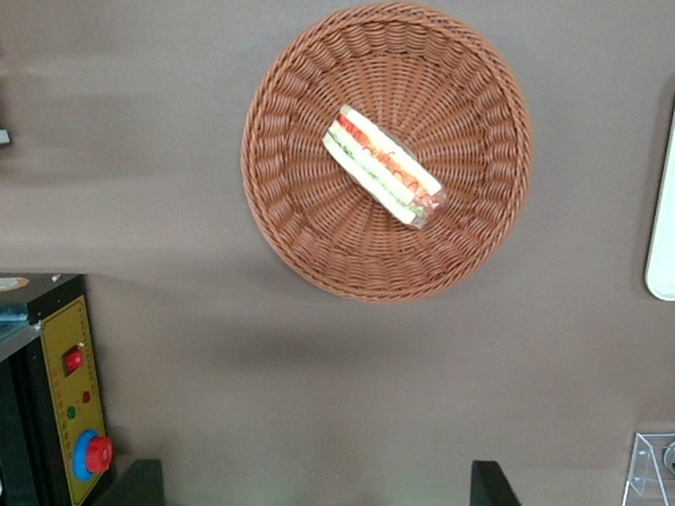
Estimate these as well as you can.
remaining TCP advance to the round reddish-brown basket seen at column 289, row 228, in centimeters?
41.9 centimeters.
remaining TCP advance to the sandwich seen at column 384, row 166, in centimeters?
35.3 centimeters.
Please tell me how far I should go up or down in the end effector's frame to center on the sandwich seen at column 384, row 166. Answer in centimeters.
For the arm to point straight at the sandwich seen at column 384, row 166, its up/down shift in the end effector's frame is 12.2 centimeters up.
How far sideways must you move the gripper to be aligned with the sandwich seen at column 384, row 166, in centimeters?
About 3.7 centimeters to the right, I think.
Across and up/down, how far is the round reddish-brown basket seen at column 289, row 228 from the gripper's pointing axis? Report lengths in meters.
The alignment correction needed for the round reddish-brown basket seen at column 289, row 228 in the gripper frame is 0.062 meters to the left and 0.062 meters up.
